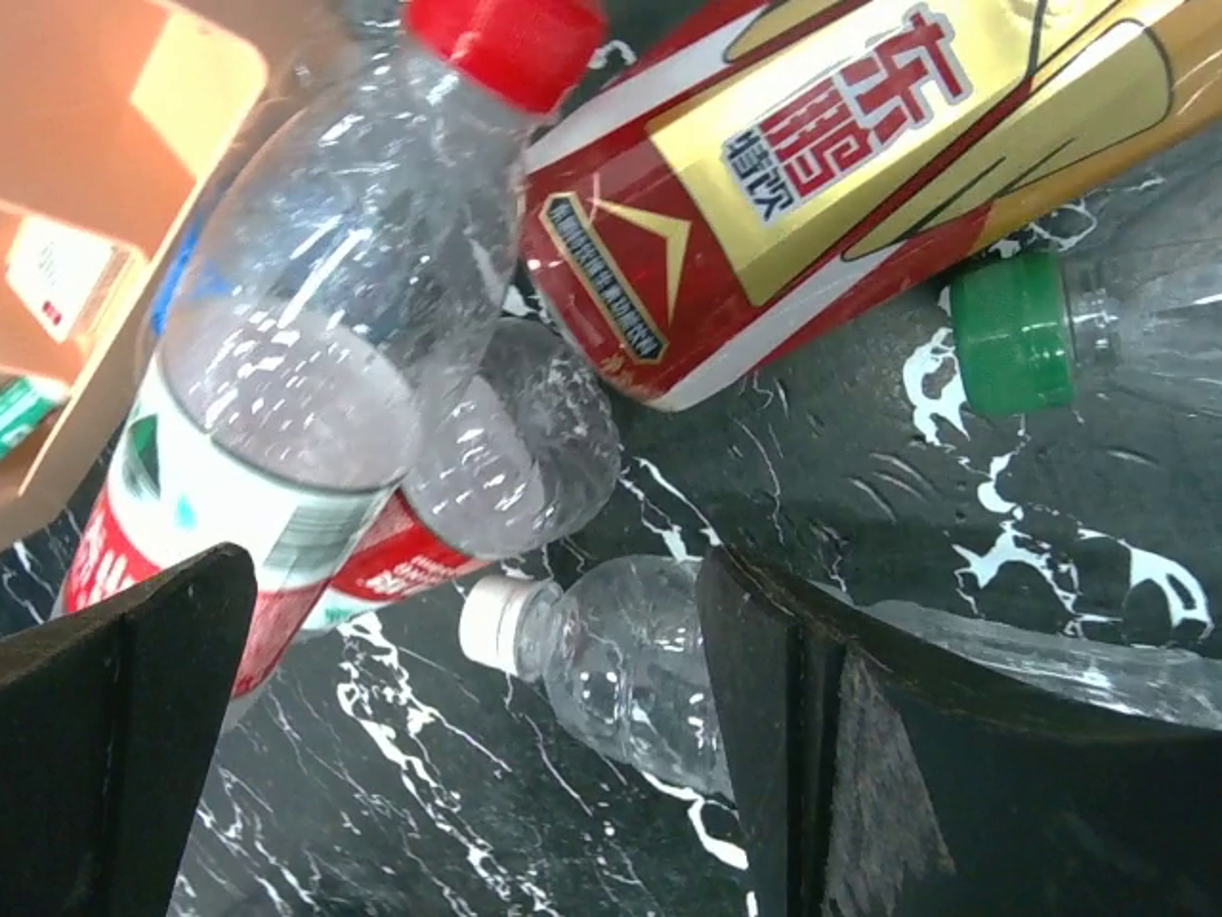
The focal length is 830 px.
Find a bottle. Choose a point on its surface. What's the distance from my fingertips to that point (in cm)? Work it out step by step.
Where the fingertips would meet: pixel (472, 563), depth: about 14.9 cm
Bottle: pixel (358, 243), depth: about 14.9 cm
Ahead = object depth - fingertip depth = 14.9 - 14.9 = 0.0 cm
Right of the fingertips: about -2.1 cm
Down from the fingertips: about -5.7 cm
Straight-line distance = sqrt(ahead^2 + right^2 + down^2) = sqrt(0.0^2 + (-2.1)^2 + (-5.7)^2) = 6.1 cm
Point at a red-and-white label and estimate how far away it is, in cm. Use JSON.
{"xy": [182, 501], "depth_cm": 16.8}
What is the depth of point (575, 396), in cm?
23.4
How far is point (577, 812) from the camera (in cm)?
35.1
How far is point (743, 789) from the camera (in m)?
0.124
